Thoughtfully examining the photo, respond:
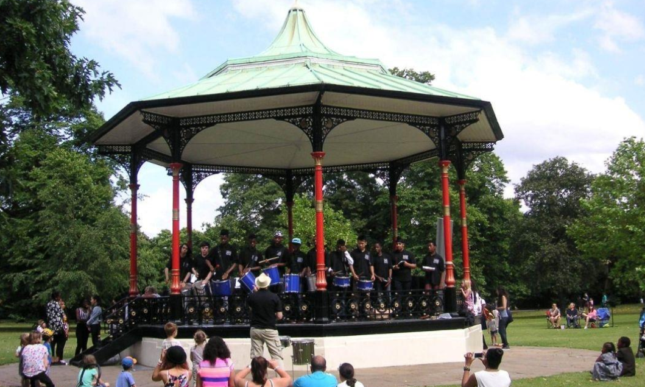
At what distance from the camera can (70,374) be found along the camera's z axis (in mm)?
16006

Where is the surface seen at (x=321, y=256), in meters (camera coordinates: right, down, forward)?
(-0.01, 1.34, 15.75)

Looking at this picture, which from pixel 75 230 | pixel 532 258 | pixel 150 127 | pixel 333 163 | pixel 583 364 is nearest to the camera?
pixel 583 364

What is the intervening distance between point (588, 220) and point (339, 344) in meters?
39.0

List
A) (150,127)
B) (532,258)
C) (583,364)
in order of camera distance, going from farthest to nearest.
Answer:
(532,258) → (150,127) → (583,364)

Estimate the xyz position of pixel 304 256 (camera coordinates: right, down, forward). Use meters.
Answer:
(-0.43, 1.52, 17.96)

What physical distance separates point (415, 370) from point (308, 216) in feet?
102

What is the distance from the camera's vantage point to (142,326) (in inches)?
689

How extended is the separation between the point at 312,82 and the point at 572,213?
169ft

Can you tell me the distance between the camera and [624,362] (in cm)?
1338

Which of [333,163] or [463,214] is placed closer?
[463,214]

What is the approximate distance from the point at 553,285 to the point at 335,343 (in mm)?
48229

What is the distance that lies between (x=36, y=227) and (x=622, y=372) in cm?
3768

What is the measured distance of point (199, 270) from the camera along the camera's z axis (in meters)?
17.9

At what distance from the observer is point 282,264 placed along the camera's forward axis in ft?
55.8

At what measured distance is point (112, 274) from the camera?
4266cm

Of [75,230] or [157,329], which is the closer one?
[157,329]

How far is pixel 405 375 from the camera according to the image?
14.2 m

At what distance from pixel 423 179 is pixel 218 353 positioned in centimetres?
4195

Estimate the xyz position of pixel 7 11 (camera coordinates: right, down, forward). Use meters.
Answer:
(-4.48, -2.58, 10.51)

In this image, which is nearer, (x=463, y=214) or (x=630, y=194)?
(x=463, y=214)

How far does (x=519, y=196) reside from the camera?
2579 inches

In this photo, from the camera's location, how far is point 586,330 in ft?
106
